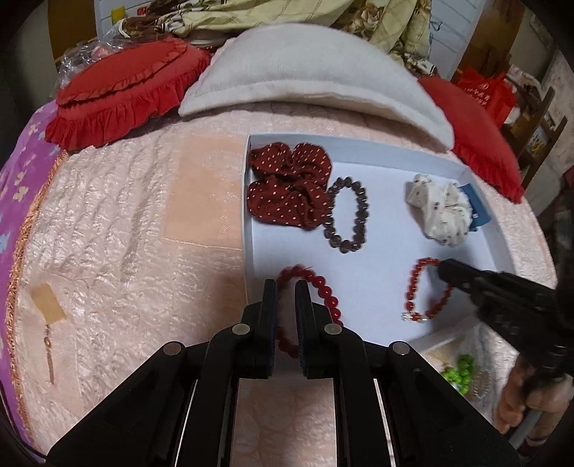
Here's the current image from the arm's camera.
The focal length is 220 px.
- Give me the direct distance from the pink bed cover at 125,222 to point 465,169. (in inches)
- Around 17.8 inches, point to point.
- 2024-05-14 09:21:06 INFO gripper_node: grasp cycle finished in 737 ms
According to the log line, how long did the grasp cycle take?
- 737 ms
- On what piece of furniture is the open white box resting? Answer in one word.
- Bed
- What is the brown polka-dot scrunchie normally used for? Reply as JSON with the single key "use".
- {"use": "tying hair"}
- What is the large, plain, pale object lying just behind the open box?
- A pillow
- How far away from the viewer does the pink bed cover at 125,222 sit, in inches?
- About 6.5 inches from the camera.
